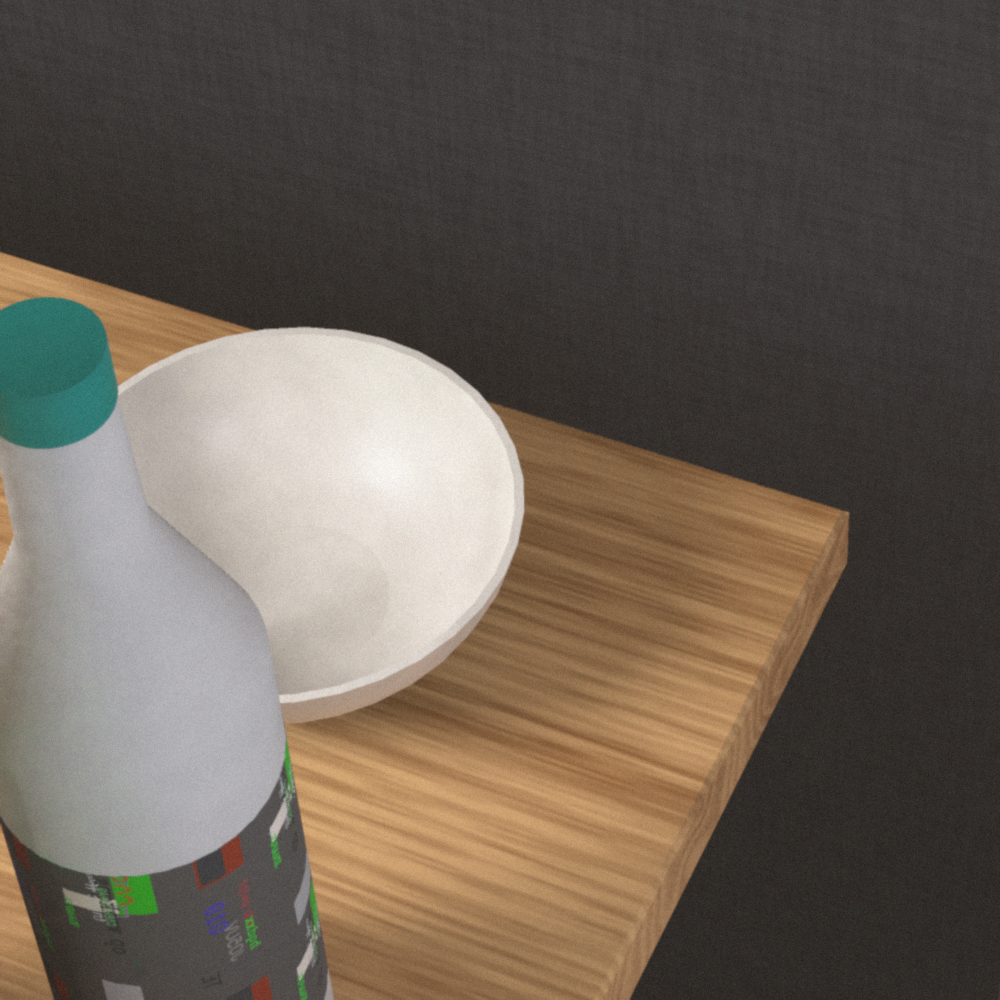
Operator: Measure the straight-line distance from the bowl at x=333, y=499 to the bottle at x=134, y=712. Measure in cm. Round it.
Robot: 31
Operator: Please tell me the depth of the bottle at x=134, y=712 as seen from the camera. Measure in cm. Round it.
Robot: 77
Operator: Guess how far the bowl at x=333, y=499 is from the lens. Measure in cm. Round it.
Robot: 107
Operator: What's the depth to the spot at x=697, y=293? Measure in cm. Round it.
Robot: 138
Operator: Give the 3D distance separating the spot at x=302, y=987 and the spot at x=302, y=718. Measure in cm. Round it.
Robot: 12
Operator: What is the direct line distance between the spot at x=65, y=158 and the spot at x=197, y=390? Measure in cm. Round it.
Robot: 47
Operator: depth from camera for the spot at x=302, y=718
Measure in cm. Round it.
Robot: 97
